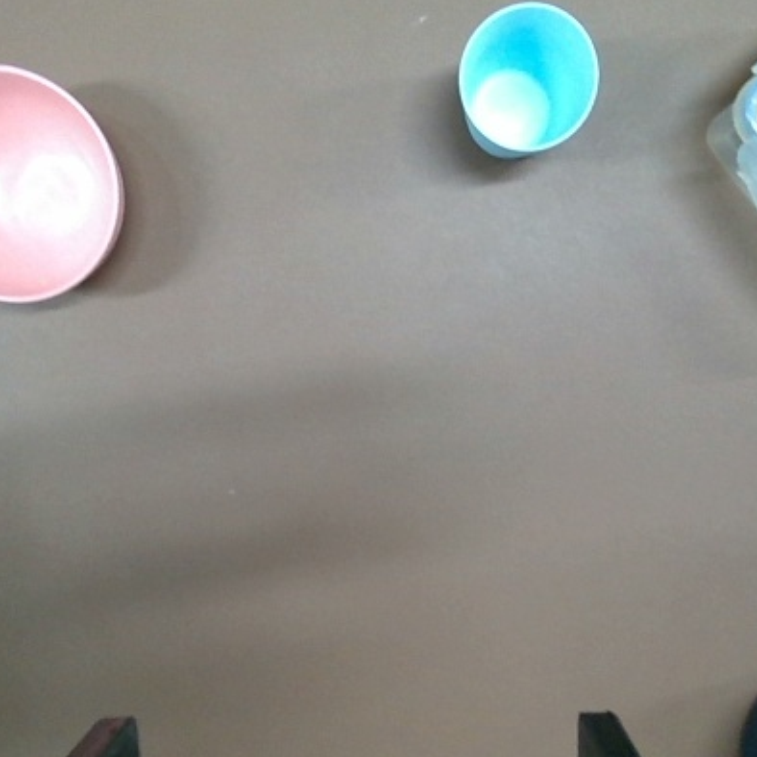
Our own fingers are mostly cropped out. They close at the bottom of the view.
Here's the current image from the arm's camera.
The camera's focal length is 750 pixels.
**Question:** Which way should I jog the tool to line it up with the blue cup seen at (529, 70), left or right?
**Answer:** right

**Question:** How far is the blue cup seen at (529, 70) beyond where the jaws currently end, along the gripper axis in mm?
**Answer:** 338

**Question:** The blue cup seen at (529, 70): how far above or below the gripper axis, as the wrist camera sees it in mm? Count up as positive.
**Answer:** 265

